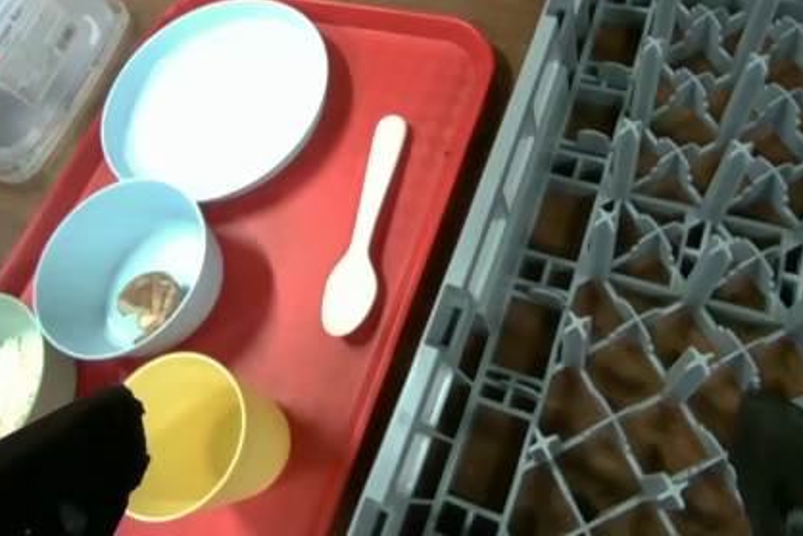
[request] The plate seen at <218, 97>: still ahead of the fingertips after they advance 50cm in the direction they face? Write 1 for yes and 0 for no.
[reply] 0
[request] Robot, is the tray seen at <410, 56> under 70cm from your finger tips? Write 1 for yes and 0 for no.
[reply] 1
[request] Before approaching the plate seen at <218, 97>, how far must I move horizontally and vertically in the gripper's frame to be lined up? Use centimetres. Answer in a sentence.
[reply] To line the gripper up with the plate seen at <218, 97> in its own frame, it should move 17.3cm to the left and 6.6cm down.
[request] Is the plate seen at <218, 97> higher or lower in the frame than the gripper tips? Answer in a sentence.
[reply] The plate seen at <218, 97> is higher in the frame.
